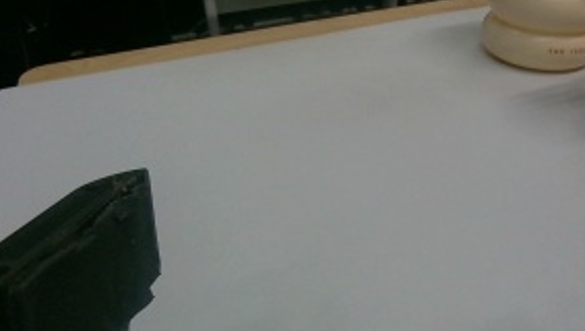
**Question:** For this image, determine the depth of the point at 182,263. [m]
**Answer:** About 0.220 m from the camera.

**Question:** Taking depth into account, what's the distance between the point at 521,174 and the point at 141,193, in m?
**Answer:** Approximately 0.235 m.

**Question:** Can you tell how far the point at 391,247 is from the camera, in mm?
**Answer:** Depth: 217 mm.

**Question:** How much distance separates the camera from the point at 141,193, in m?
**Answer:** 0.084 m, roughly.

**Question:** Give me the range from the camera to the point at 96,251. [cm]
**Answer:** Approximately 7.2 cm.

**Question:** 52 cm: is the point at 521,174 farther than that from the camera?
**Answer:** No

